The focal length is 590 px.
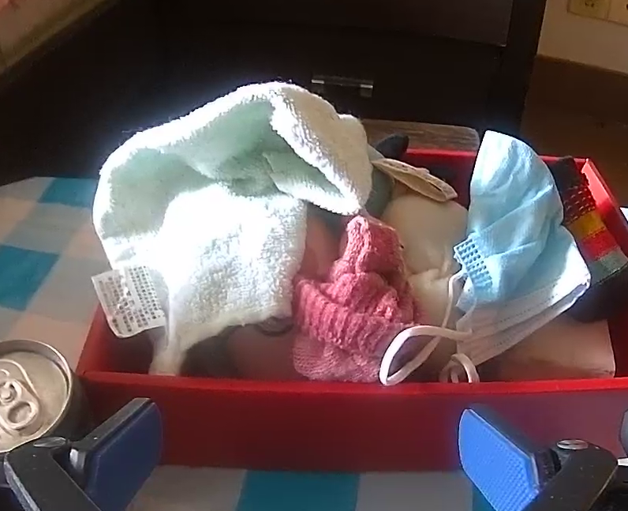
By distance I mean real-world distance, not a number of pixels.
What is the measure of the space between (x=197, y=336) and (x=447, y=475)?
0.467 feet

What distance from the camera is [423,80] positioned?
0.809 metres

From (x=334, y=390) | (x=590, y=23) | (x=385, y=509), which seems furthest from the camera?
(x=590, y=23)

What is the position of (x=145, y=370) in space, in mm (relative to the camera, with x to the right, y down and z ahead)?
(-80, 54, 269)

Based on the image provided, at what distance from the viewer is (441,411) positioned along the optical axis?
235 millimetres

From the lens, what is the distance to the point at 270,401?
0.233 meters

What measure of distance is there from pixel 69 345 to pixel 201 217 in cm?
13.5

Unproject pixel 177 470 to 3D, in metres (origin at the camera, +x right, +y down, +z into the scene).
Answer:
(-0.067, 0.104, 0.270)

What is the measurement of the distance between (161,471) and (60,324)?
0.408 ft

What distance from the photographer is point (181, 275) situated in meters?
0.245

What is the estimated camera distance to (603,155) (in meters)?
1.035

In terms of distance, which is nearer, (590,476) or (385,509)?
(590,476)

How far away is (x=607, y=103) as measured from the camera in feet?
3.727

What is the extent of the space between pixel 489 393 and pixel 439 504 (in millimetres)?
72

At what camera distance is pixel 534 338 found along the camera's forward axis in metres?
0.281

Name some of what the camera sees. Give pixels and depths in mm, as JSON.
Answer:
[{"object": "blue face mask", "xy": [513, 249], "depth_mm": 259}, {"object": "pale green towel", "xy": [222, 218], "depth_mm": 256}, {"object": "red box", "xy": [395, 423], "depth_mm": 242}]

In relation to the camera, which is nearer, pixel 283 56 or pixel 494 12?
pixel 494 12

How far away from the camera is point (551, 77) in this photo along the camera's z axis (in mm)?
1132
